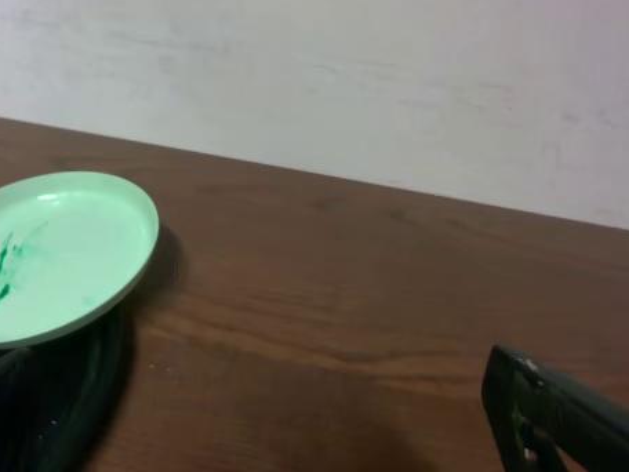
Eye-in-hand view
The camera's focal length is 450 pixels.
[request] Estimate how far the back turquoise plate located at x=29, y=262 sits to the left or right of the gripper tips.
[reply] left by 17.8 centimeters
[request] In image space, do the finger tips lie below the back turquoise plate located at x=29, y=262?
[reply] yes
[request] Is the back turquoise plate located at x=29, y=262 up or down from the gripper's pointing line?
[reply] down
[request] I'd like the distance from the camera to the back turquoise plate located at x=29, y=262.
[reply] 35.0 centimeters
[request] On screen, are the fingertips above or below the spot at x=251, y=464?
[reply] above
